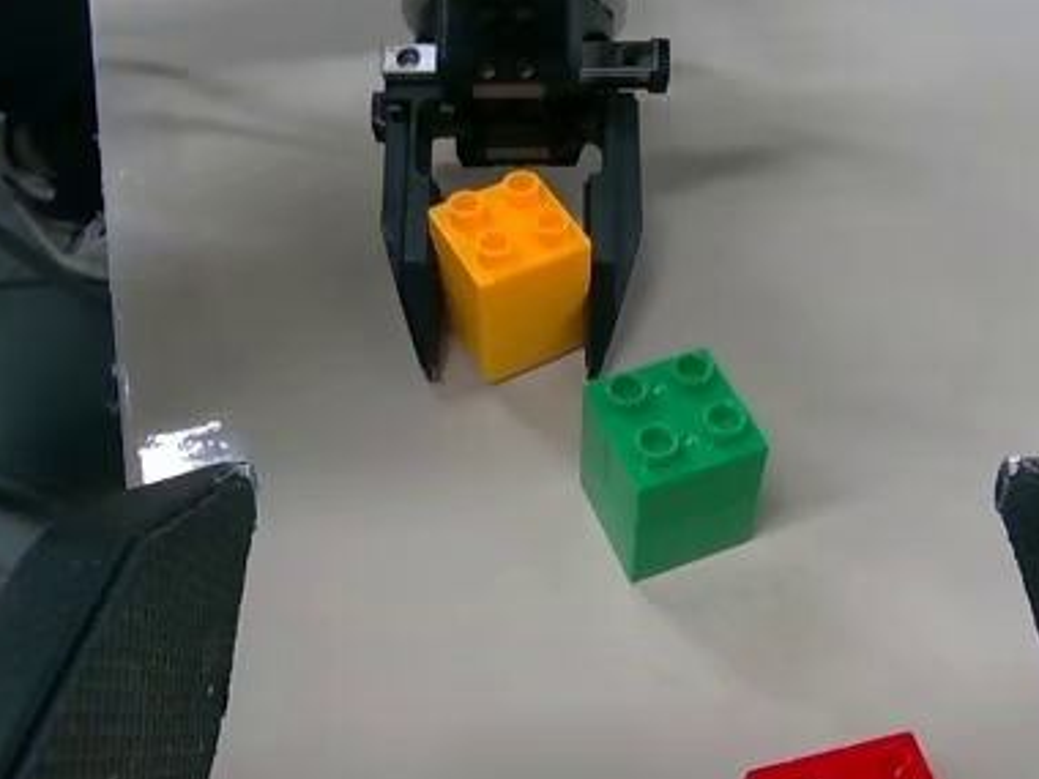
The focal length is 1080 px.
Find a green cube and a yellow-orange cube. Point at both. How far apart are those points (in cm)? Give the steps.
Green cube: pixel (676, 452), depth ≈ 22.5 cm
Yellow-orange cube: pixel (518, 261), depth ≈ 26.5 cm
Difference across the image ≈ 5.6 cm
Depth difference = 26.5 - 22.5 = 4.0 cm
Distance = sqrt(difference across the image^2 + depth difference^2) = sqrt(5.6^2 + 4.0^2) = 6.9 cm
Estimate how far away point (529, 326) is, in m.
0.279
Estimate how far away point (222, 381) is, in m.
0.294
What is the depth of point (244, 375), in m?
0.294
